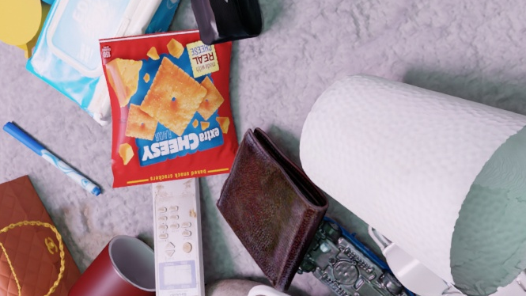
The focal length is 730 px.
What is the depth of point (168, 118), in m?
0.678
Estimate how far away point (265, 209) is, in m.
0.651
